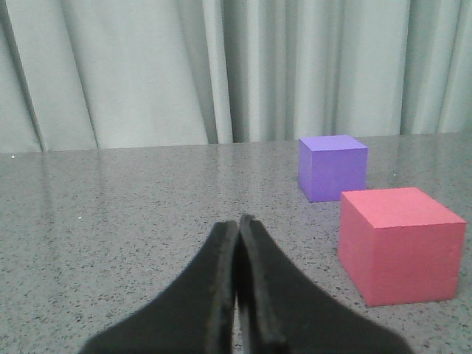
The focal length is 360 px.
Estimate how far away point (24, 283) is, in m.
0.283
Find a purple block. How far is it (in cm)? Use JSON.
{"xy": [332, 161], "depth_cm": 38.8}
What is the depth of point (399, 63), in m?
0.626
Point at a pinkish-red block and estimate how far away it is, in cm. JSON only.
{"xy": [402, 240], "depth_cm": 22.8}
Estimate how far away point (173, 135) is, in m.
0.656
